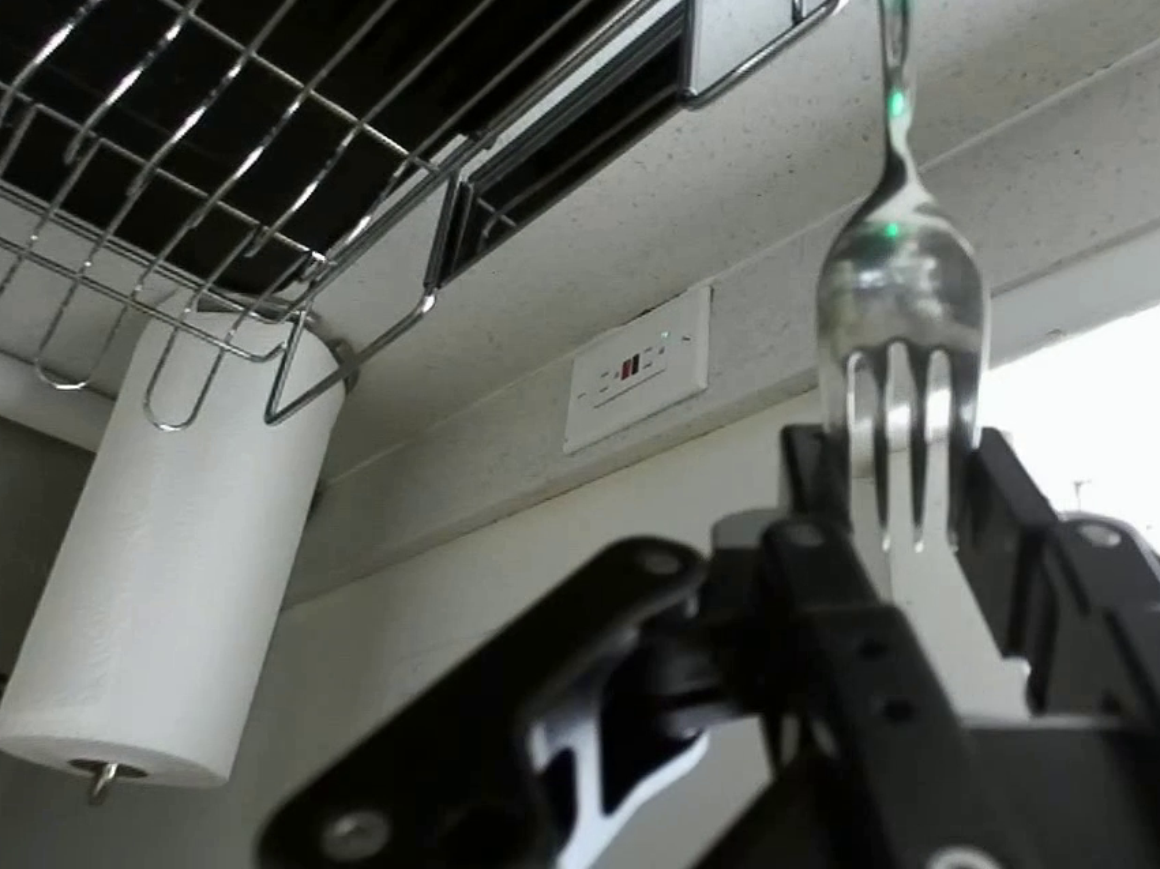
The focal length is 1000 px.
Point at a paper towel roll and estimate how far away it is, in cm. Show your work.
Location: (162, 556)
Endpoints: (102, 776), (241, 319)
Size in the image = √((241 − 102)² + (776 − 319)²) = 478 px
Real size ≈ 26.6 cm
Depth = focal length × real size / size in the image = 1000 × 26.6 / 478 = 55.6 cm
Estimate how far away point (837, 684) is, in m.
0.091
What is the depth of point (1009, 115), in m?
0.520
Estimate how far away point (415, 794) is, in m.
0.084
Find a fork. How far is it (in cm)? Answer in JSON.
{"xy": [898, 277], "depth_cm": 15.2}
